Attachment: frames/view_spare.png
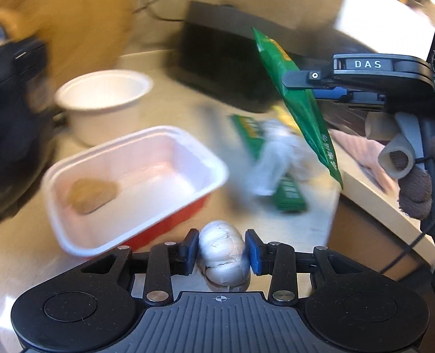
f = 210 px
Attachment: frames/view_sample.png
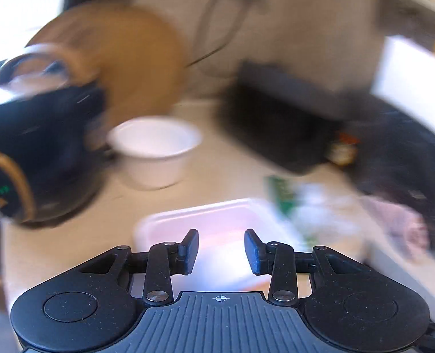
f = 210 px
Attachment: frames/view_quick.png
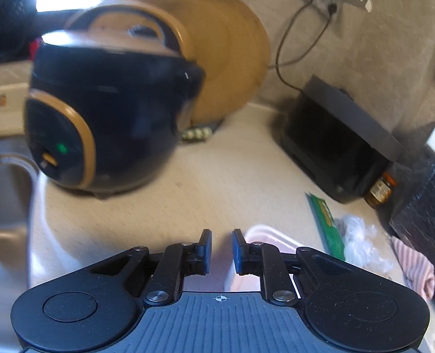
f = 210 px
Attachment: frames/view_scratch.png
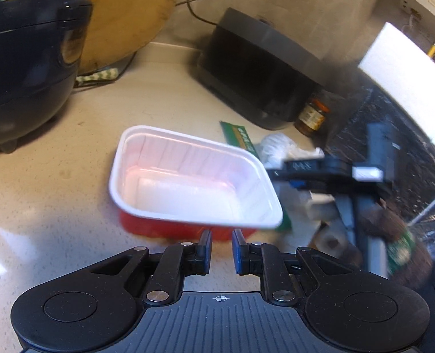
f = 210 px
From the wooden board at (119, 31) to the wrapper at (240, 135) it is 0.326 m.
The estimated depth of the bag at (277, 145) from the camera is 0.359 m.
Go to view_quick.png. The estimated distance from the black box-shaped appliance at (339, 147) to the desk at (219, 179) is 0.300 m.
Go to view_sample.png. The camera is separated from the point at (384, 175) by 0.441 m.
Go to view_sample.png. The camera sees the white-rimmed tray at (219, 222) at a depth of 0.275 m.
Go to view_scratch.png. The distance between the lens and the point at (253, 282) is 0.214 m.
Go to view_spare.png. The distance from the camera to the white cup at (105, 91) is 0.316 m.
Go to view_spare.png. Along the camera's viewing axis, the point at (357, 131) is 0.482 m out.
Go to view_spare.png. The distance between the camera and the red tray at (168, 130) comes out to 0.266 m.
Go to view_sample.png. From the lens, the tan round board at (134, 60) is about 0.374 m away.
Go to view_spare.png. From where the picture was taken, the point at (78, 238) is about 0.183 m away.
